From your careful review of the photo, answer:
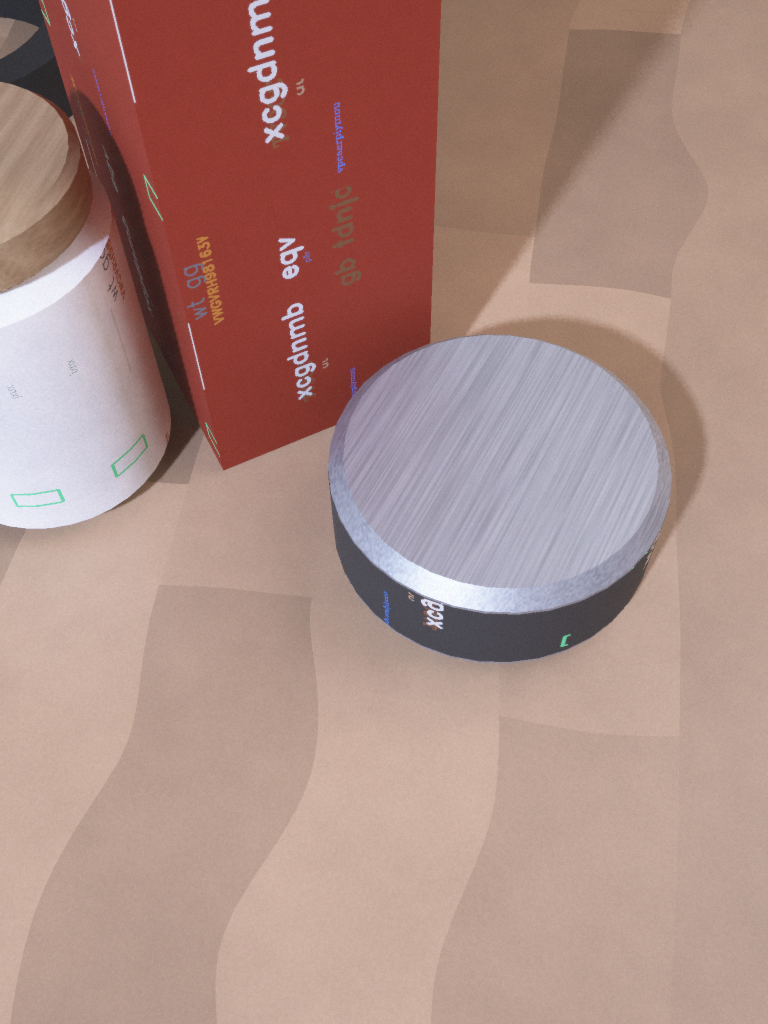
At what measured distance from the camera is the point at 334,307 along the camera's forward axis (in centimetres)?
27.0

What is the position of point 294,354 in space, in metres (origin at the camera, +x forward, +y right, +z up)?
(0.277, -0.023, 0.041)

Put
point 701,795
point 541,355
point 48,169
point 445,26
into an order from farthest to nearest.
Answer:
point 445,26
point 541,355
point 701,795
point 48,169

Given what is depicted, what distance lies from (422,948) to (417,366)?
0.460 ft

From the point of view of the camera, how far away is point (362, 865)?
0.790 feet

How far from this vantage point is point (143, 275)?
0.291 metres

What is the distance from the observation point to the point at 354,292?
0.270m

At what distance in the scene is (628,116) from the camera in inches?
15.22

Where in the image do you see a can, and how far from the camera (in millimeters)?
(496, 496), 253 millimeters

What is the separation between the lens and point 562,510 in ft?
0.824

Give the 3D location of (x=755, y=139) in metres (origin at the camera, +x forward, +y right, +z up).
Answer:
(0.378, 0.132, 0.133)

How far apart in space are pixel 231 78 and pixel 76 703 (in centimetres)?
15.1

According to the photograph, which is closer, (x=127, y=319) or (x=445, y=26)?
(x=127, y=319)

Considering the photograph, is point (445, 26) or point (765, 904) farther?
point (445, 26)

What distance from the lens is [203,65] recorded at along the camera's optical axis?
20.2 centimetres

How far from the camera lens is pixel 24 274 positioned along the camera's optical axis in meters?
0.221

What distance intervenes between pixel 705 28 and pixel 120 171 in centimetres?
27.1

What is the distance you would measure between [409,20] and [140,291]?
0.129m
